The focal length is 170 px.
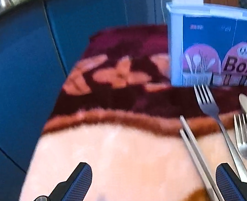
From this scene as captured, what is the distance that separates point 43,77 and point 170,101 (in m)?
0.514

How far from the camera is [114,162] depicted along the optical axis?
0.166 metres

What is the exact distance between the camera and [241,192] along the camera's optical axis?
61 millimetres

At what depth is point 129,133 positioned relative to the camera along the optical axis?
18.9cm

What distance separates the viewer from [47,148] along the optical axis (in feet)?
0.649

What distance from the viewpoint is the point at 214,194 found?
0.117 m

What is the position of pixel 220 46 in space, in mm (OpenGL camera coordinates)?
(118, 71, -182)

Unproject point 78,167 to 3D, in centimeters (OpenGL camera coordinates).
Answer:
(-3.0, -4.1, -10.1)

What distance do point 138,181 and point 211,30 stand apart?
0.608 feet

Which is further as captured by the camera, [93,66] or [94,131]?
[93,66]

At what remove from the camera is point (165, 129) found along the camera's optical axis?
18.3 centimetres

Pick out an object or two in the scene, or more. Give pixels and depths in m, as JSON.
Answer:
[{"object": "blanket", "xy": [131, 177], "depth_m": 0.150}, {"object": "box", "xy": [222, 53], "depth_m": 0.187}]

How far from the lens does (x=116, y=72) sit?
0.304m

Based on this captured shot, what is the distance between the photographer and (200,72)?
0.218 m

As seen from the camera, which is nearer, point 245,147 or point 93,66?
point 245,147

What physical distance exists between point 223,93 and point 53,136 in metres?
0.241

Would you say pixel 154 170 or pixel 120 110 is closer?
pixel 154 170

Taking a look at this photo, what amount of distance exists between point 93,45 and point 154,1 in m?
0.932
